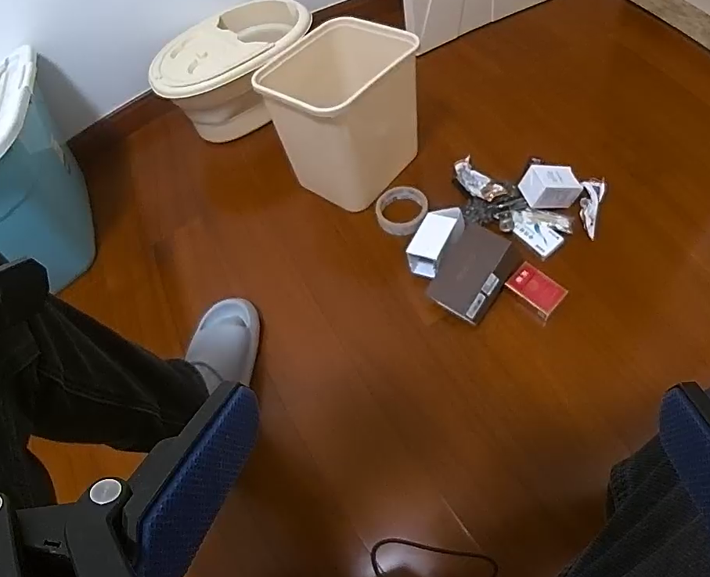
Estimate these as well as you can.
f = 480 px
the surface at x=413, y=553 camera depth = 57.1 cm
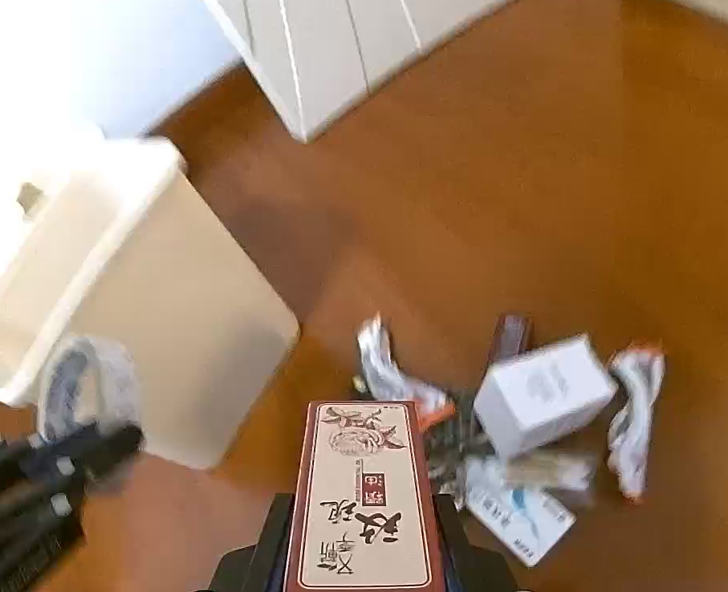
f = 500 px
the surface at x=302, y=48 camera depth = 62.0 cm
